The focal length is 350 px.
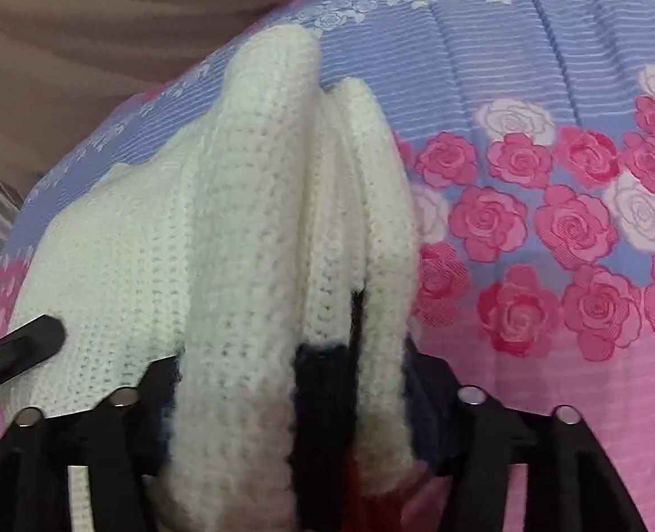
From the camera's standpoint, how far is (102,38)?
0.334 m

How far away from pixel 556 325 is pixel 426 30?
193 mm

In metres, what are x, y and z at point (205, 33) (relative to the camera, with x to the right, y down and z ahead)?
(-0.155, -0.303, 0.364)

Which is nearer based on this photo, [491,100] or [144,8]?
[491,100]

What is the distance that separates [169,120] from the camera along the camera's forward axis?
0.912ft

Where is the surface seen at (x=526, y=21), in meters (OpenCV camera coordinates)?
(0.129, -0.147, 0.152)

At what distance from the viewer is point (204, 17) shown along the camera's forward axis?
0.338m

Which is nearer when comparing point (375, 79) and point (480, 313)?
point (480, 313)

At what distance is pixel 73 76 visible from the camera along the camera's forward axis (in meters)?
0.391

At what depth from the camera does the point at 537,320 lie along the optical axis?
10.4 cm

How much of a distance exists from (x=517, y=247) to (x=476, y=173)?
4.0 cm

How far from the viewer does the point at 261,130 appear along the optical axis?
0.296 ft

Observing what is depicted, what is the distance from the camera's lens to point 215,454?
71mm

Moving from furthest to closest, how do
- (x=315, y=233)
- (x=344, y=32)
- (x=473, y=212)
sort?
(x=344, y=32)
(x=473, y=212)
(x=315, y=233)

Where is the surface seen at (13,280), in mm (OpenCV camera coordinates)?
(-481, 34, 380)

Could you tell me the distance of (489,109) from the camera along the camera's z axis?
0.486ft

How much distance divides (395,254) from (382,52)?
0.513ft

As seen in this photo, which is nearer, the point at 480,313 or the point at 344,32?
the point at 480,313

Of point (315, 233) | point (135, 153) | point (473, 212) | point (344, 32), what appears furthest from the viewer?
point (135, 153)

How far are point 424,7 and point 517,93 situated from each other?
0.371 feet

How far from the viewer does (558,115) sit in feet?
0.422

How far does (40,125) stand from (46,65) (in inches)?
6.06

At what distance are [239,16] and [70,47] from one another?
26.9 cm
